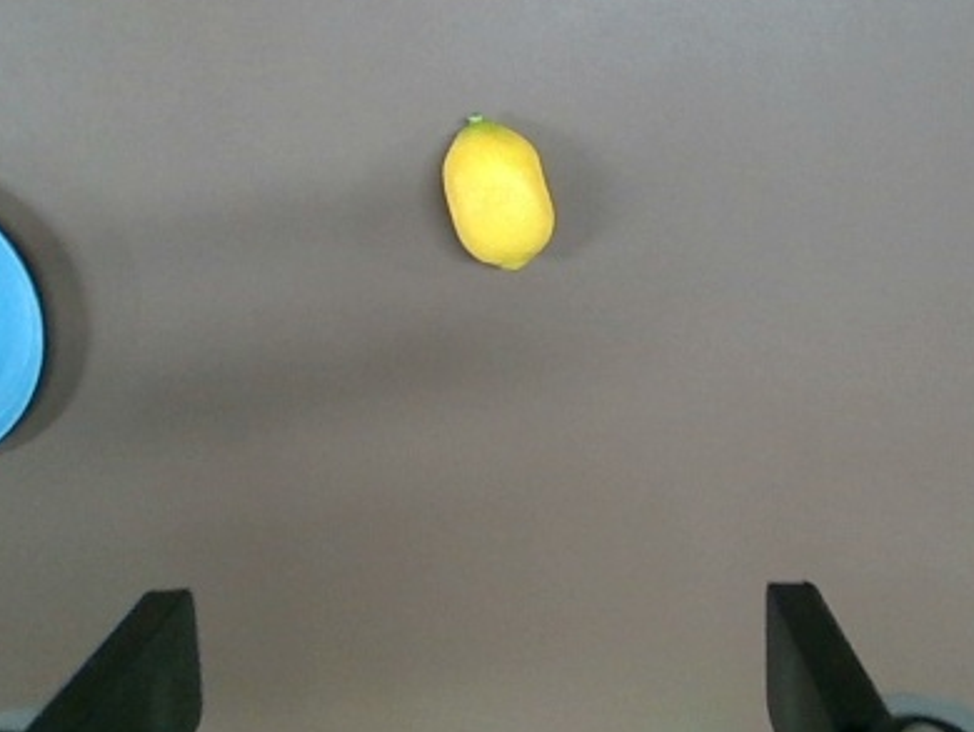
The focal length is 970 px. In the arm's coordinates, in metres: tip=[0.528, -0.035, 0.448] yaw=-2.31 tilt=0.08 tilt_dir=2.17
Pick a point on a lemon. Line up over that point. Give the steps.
Lemon: pixel (495, 181)
Spot straight below the gripper: (535, 214)
Error right in the picture ≈ -0.022 m
Error up in the picture ≈ 0.020 m
Picture right, in the arm's axes = (cos(yaw), sin(yaw)) = (cos(-2.31), sin(-2.31)) = (-0.674, -0.739)
Picture up, in the arm's axes = (-sin(yaw), cos(yaw)) = (0.739, -0.674)
Move = error right × picture right + error up × picture up = -0.022 × (-0.674, -0.739) + 0.020 × (0.739, -0.674) = (0.030, 0.003) m
Target = tip + move = (0.528, -0.035) + (0.030, 0.003) = (0.558, -0.032) m
Length of the move = √(0.030² + 0.003²) = 0.030 m
Lined up before moving (within 0.02 m)? 0.030 ≥ 0.02, so no
